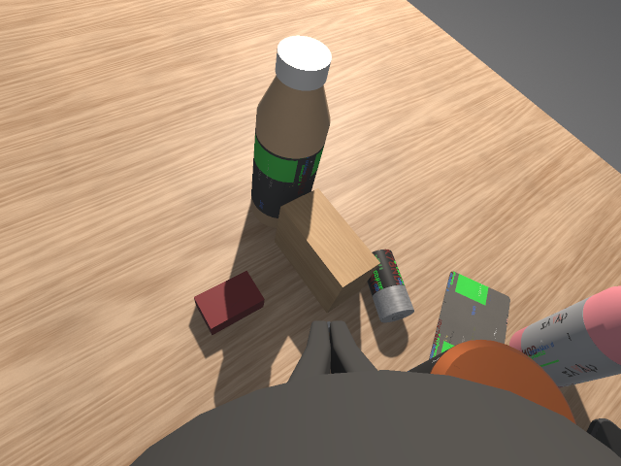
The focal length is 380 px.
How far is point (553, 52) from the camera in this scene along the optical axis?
204.5 centimetres

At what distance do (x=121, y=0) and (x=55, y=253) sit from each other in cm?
32.6

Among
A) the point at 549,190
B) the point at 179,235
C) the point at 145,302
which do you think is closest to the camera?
the point at 145,302

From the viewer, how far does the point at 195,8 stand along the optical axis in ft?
1.496

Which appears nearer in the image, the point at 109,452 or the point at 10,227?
the point at 109,452

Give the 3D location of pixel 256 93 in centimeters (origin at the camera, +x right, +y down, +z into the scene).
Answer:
(-5.6, -14.4, 39.9)

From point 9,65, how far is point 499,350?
46.3cm

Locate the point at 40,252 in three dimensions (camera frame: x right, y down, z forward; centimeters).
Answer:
(-19.4, 1.4, 27.6)

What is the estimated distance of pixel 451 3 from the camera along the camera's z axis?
2.134 m

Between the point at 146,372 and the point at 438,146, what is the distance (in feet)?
1.113

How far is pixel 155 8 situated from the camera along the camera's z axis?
44.3cm

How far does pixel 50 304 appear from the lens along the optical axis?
0.853ft

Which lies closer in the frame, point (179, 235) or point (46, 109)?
point (179, 235)

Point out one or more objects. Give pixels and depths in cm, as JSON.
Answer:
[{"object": "battery", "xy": [389, 289], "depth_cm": 28.0}, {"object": "card", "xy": [470, 315], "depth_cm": 30.8}, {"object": "block", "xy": [229, 302], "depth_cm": 26.5}, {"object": "bottle", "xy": [290, 127], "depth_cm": 22.9}]

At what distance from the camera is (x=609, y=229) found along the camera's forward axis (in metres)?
0.385

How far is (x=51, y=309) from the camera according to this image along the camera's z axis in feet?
0.848

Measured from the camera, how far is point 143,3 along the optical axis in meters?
0.444

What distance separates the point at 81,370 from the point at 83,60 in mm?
303
